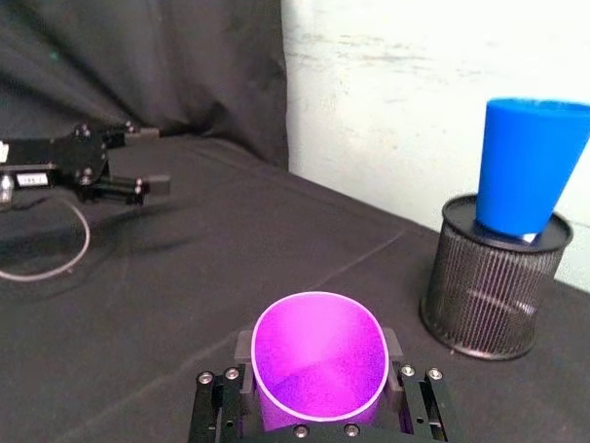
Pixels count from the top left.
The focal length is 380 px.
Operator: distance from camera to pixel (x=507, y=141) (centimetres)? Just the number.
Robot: 23.3
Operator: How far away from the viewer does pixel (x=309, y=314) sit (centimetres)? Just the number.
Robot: 16.8
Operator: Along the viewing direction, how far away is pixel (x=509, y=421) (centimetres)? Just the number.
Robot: 24.1
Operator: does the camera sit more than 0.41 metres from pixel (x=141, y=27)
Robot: yes
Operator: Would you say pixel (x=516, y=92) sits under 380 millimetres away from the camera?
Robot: no
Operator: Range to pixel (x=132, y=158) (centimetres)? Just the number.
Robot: 69.7
